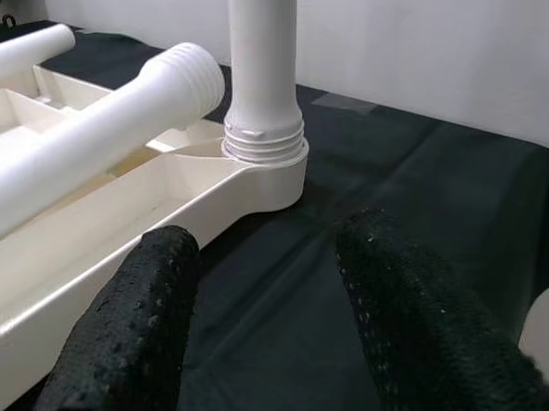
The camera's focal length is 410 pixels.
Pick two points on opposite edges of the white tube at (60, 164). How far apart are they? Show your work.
Real size ≈ 3.5 cm
Endpoints: (44, 136), (75, 189)
Apparent size = √((75 − 44)² + (189 − 136)²) = 61 px
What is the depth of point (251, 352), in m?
0.21
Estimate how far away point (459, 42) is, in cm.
39.3
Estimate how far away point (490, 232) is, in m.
0.29
